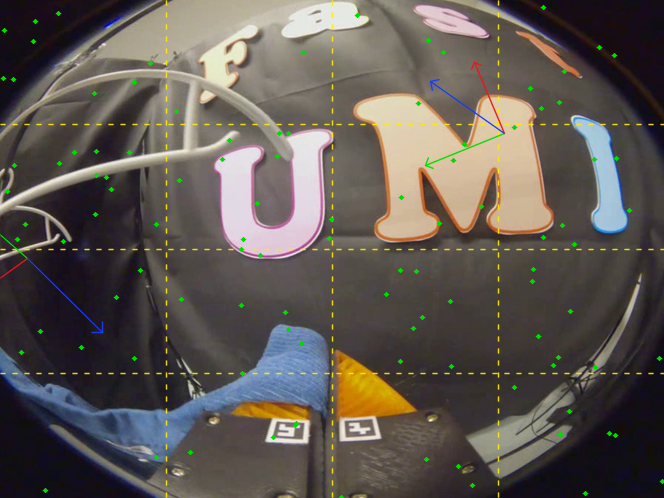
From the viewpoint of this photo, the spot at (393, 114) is 0.351 metres away.
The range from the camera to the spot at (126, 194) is 0.492 metres.
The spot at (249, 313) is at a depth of 0.512 metres.
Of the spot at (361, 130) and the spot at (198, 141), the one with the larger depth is the spot at (198, 141).
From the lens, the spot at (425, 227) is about 0.391 metres away.
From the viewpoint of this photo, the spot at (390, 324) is 0.426 metres away.
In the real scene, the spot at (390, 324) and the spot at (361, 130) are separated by 0.424 metres, point to point.
